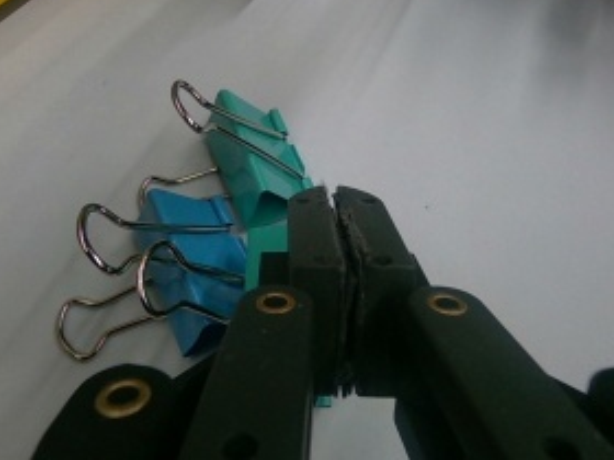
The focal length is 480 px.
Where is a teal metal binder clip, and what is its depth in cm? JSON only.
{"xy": [255, 158], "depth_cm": 14.1}
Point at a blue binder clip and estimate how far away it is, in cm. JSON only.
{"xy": [180, 226], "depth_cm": 12.7}
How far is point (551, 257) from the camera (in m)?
0.158
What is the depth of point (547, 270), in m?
0.156
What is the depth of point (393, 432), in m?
0.123
